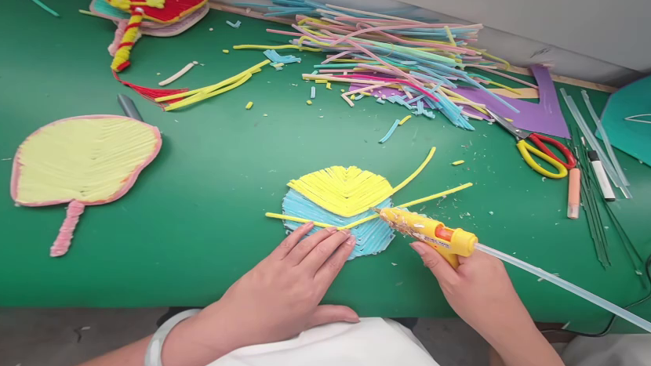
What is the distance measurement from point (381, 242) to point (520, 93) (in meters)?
0.493

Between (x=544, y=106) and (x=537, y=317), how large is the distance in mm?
487

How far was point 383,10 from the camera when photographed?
38.3 cm

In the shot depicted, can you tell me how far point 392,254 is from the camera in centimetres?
31.9

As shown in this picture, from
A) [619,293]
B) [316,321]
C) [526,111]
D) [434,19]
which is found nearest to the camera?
[316,321]

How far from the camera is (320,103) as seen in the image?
37.5 cm

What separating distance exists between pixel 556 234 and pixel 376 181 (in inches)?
11.87

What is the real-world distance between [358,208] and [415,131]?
196 mm

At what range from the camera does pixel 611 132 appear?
0.458 metres

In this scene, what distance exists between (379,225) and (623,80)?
32.51 inches

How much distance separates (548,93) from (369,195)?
521mm

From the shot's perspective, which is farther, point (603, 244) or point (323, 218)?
point (603, 244)

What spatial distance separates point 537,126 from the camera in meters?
0.431

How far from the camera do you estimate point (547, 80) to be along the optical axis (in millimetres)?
472

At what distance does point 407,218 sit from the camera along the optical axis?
27.1cm

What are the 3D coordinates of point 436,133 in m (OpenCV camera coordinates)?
(0.187, -0.108, 0.388)

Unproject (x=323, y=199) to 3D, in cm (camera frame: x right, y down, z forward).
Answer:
(-0.1, 2.6, 32.3)

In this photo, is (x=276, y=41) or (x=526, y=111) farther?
(x=526, y=111)

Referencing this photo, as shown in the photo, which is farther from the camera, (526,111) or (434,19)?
(526,111)

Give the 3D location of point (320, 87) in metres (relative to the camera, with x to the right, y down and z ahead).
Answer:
(-0.007, -0.210, 0.383)

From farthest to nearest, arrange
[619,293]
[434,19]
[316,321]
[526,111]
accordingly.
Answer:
[526,111], [434,19], [619,293], [316,321]

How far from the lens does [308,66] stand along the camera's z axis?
0.392 meters

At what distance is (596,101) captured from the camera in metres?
0.484
